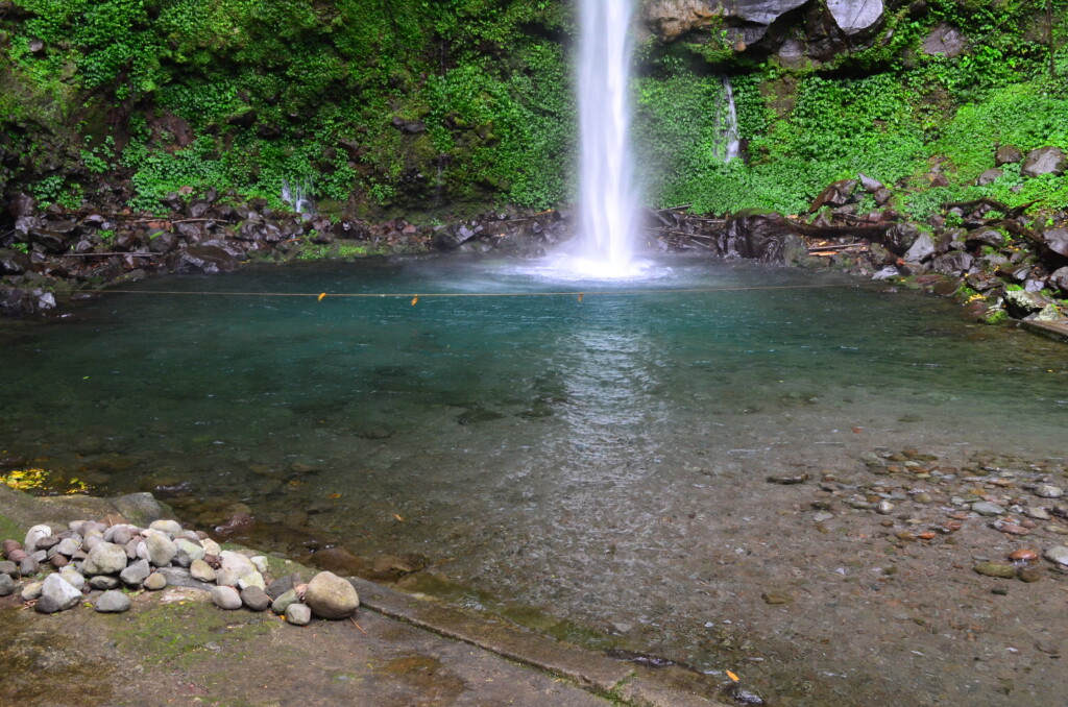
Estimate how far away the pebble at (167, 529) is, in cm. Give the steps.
Opposite edges: (152, 521), (181, 532)
True span: about 15.1 cm
Span in pixels = sqrt((181 - 152)^2 + (532 - 521)^2) = 31 px
Focal length: about 760 px
Distance from the camera = focal length * true span / span in pixels = 760 * 15.1 / 31 = 370.2 cm
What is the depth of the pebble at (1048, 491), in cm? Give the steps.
Opposite edges: (1033, 489), (1063, 494)
True span: about 19.0 cm
Span in pixels = sqrt((1063 - 1033)^2 + (494 - 489)^2) = 30 px
Distance from the camera = focal length * true span / span in pixels = 760 * 19.0 / 30 = 481.3 cm
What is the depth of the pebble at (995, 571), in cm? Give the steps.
Opposite edges: (973, 567), (1017, 571)
True span: about 22.9 cm
Span in pixels = sqrt((1017 - 973)^2 + (571 - 567)^2) = 44 px
Distance from the camera = focal length * true span / span in pixels = 760 * 22.9 / 44 = 395.5 cm
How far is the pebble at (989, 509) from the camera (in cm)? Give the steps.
Opposite edges: (971, 507), (1004, 510)
True span: about 20.3 cm
Span in pixels = sqrt((1004 - 971)^2 + (510 - 507)^2) = 33 px
Distance from the camera = focal length * true span / span in pixels = 760 * 20.3 / 33 = 467.5 cm
